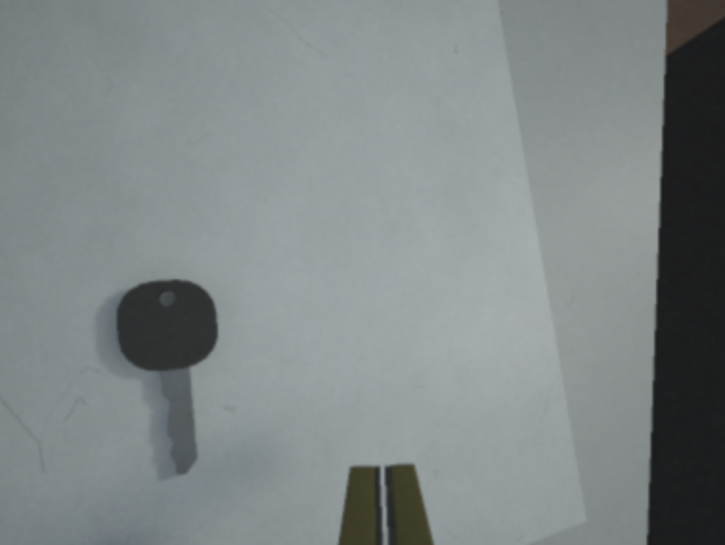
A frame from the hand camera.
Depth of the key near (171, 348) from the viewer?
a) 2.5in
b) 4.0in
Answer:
b
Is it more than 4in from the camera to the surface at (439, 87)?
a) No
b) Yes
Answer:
b
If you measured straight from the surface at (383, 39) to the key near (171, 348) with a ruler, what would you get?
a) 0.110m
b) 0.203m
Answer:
a
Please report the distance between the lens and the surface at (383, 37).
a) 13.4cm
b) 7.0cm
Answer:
a
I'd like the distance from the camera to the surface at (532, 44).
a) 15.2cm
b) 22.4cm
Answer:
a
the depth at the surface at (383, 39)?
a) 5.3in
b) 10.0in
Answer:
a
